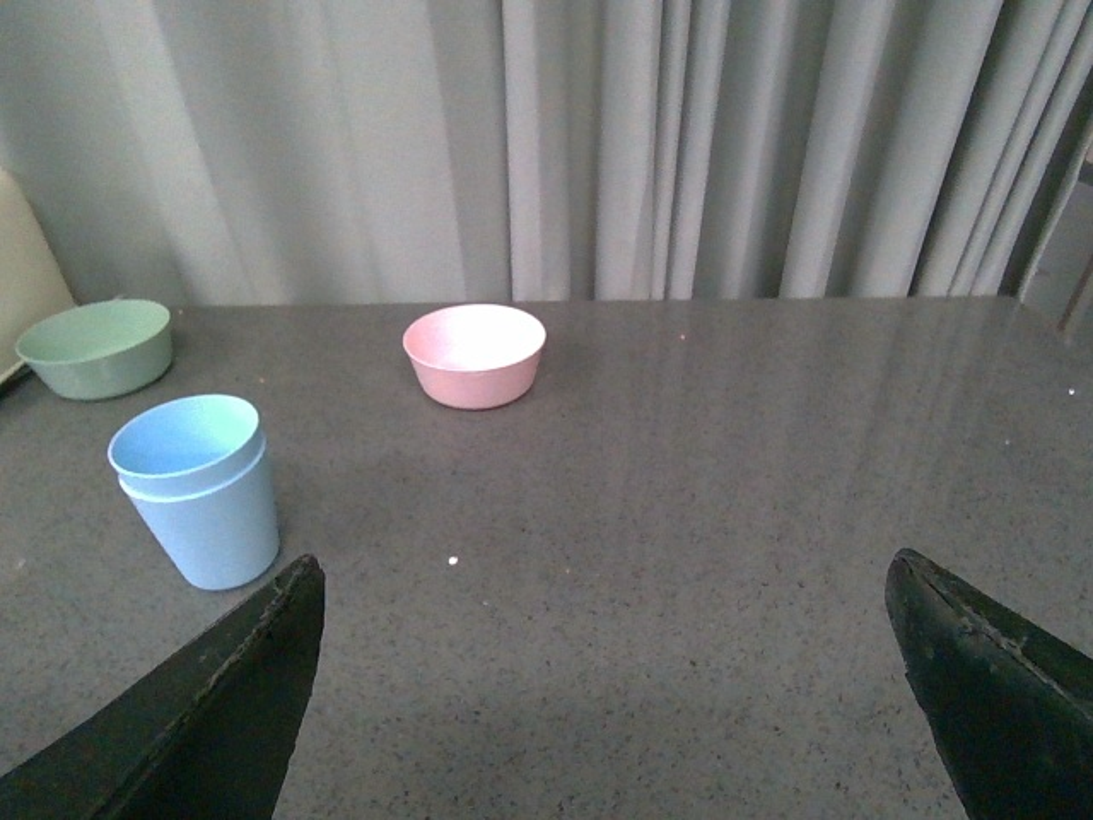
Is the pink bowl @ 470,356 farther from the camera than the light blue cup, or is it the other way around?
pink bowl

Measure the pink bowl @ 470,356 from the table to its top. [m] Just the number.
0.044

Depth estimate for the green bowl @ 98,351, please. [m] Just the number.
0.636

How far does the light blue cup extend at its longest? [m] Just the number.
0.114

